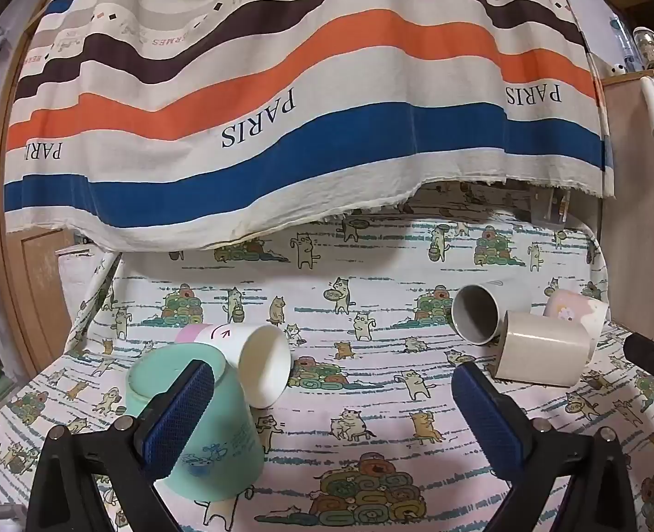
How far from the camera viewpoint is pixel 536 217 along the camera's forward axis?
41.8 cm

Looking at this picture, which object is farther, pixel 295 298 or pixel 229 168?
pixel 295 298

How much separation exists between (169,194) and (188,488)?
336 millimetres

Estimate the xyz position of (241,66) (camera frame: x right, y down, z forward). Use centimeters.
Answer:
(-12.1, -28.4, 31.5)

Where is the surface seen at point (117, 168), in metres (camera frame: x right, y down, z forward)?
(-0.289, -0.139, 0.295)

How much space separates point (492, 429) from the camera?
0.067 meters

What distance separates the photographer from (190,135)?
1.126ft

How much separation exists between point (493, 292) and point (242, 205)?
1.069ft

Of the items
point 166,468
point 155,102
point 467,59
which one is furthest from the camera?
point 155,102

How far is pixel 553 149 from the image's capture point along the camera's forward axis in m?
0.326

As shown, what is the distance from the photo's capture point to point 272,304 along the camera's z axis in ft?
1.311

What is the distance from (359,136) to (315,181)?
6.6 cm

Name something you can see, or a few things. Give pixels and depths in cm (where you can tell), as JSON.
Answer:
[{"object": "cat-print cloth", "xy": [369, 434], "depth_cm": 20.2}, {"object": "pink band", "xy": [190, 333]}, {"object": "mint-green cup", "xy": [203, 429], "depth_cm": 12.7}, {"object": "striped cloth printed PARIS", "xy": [286, 112], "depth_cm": 29.7}]

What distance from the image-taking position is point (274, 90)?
31.5 centimetres

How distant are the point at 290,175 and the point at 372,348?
0.750ft

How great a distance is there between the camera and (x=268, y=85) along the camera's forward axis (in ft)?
1.058

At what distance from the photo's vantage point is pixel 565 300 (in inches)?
10.69

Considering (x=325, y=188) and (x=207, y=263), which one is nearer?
(x=325, y=188)
